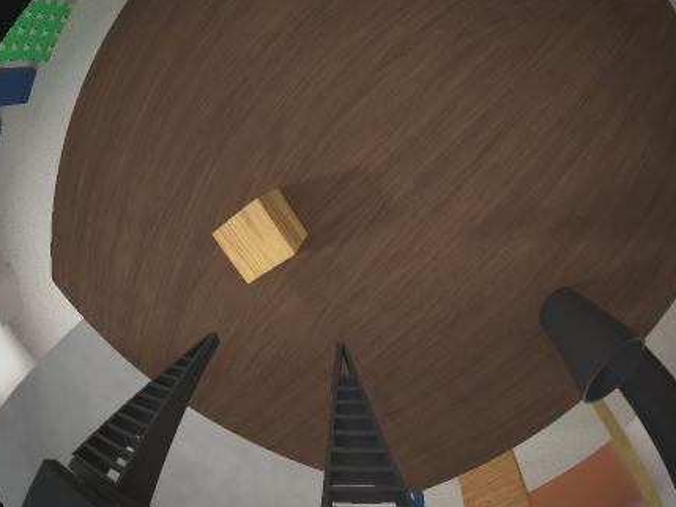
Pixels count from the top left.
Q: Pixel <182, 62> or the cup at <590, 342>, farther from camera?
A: Pixel <182, 62>
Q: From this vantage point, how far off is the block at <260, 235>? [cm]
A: ~15.0 centimetres
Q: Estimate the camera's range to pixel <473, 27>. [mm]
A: ~120 millimetres
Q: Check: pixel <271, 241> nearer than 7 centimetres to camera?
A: No
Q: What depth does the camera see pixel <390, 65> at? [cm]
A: ~14.0 centimetres
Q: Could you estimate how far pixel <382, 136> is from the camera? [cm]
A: ~15.9 centimetres
